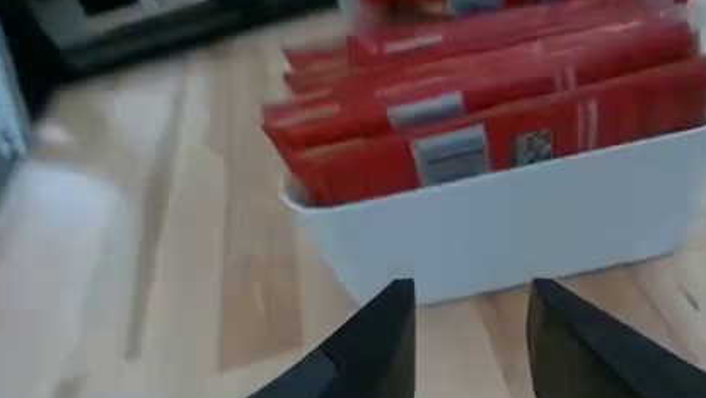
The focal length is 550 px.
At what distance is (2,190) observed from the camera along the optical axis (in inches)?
18.92

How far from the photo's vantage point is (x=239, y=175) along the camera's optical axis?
40.6 centimetres

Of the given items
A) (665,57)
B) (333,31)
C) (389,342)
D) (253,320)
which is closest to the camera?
(389,342)

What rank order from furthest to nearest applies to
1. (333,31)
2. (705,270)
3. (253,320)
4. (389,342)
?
(333,31) → (253,320) → (705,270) → (389,342)

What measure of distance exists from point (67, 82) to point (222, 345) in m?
0.439

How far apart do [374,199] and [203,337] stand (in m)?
0.137

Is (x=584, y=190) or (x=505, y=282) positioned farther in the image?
(x=505, y=282)

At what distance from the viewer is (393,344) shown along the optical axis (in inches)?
2.98

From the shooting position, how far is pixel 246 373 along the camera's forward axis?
27.7 centimetres

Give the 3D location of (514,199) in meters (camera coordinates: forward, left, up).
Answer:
(0.224, -0.067, 0.000)

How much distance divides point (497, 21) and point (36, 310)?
1.027 ft

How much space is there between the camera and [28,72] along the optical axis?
594 millimetres

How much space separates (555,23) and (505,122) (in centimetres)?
5.6

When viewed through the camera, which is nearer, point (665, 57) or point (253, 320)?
point (665, 57)

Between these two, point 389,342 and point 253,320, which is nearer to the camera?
point 389,342

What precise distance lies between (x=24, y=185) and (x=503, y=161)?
0.413 m

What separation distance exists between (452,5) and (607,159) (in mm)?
102

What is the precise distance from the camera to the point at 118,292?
1.135ft

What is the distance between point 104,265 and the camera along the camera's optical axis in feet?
1.212

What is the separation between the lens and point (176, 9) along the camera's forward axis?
0.656 m

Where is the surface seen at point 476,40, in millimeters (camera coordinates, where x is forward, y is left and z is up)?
(229, -52, 66)

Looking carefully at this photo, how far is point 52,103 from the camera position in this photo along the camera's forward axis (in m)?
0.589

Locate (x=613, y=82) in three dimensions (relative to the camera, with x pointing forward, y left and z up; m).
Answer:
(0.196, -0.096, 0.043)
